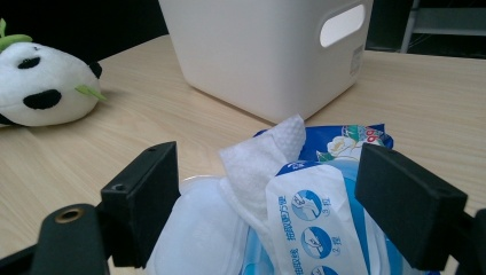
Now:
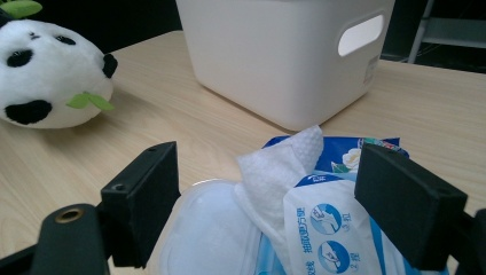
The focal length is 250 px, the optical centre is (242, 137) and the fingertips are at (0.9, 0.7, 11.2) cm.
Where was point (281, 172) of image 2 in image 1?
[263, 163]
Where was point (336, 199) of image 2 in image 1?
[316, 185]
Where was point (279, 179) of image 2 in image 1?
[261, 169]
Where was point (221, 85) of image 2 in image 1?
[210, 84]
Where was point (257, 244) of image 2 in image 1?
[244, 237]
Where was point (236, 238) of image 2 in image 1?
[224, 232]
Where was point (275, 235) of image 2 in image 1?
[260, 225]
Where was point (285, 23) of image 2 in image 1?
[265, 17]
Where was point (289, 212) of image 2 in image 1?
[271, 201]
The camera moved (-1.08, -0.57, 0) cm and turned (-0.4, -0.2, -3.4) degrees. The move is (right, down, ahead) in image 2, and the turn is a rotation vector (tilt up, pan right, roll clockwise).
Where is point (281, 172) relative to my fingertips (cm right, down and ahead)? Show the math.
Same point in image 1: (263, 163)
Lens distortion: small
Corrected for the turn = (263, 163) rotated by (0.4, 0.2, 3.4) degrees = (262, 162)
Disparity in x = 262 - 281 = -19 px
Pixels from centre = 262 - 242 = 20 px
Depth = (focal length * move right - pixels from centre * move ahead) / disparity = (250 * (-1.08) - 20 * 0) / (-19) = (-270 - 0) / (-19) = -270 / (-19) = 14.2 cm
Right of the camera = (x - centre x) * depth / focal length = (281 - 242) * 14.2 / 250 = 2.2 cm
Down from the camera = (y - centre y) * depth / focal length = (172 - 137) * 14.2 / 250 = 2.0 cm
From the fingertips = (right, down, depth) - fingertips = (2.2, 2.0, 14.2) - (0.9, 0.7, 11.2) = (1.3, 1.3, 3.0) cm
Between the fingers? no
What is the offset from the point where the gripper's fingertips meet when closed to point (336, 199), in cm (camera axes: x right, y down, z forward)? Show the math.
Same point in image 1: (316, 185)
Lens distortion: small
Corrected for the turn = (316, 185) rotated by (0.4, 0.2, 3.4) degrees = (314, 188)
Disparity in x = 314 - 336 = -22 px
Pixels from centre = 314 - 242 = 72 px
Depth = (focal length * move right - pixels from centre * move ahead) / disparity = (250 * (-1.08) - 72 * 0) / (-22) = (-270 - 0) / (-22) = -270 / (-22) = 12.3 cm
Right of the camera = (x - centre x) * depth / focal length = (336 - 242) * 12.3 / 250 = 4.6 cm
Down from the camera = (y - centre y) * depth / focal length = (199 - 137) * 12.3 / 250 = 3.1 cm
From the fingertips = (right, down, depth) - fingertips = (4.6, 3.1, 12.3) - (0.9, 0.7, 11.2) = (3.7, 2.4, 1.1) cm
Between the fingers? no
